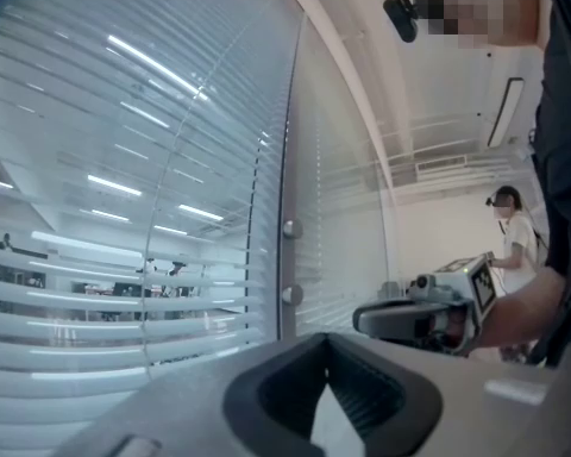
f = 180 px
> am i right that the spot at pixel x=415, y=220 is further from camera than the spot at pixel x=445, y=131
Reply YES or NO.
YES
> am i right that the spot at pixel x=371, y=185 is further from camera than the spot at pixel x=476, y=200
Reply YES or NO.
NO
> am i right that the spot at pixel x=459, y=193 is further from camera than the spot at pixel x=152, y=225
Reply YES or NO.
YES
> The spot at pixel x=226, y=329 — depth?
approx. 0.20 m
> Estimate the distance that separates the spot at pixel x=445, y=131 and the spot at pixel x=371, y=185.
approx. 2.28 m
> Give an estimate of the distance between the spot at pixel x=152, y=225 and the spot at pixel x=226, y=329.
approx. 0.14 m
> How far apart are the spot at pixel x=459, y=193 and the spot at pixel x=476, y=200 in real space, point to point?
approx. 0.31 m
